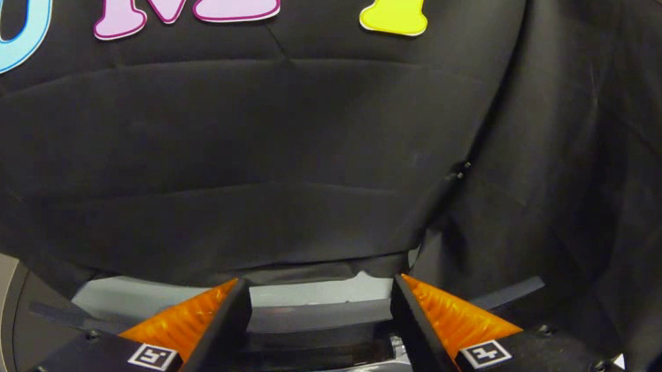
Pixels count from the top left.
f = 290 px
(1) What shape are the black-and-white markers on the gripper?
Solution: The markers are square, though they look tilted from this angle.
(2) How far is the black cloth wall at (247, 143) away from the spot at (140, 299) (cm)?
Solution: Looks like 114.9 cm.
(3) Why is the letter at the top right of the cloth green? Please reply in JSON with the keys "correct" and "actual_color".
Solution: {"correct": false, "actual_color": "yellow"}
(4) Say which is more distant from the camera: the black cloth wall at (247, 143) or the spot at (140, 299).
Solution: The spot at (140, 299) is farther.
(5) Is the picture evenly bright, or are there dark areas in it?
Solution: Much of the picture is dark because of the black fabric, while the coloured parts show up brightly.
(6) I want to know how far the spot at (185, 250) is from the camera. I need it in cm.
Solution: The depth is 82.1 cm.
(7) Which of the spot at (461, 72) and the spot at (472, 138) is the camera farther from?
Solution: The spot at (472, 138) is further away.
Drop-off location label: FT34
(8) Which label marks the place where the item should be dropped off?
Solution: The drop-off location is labelled FT34.
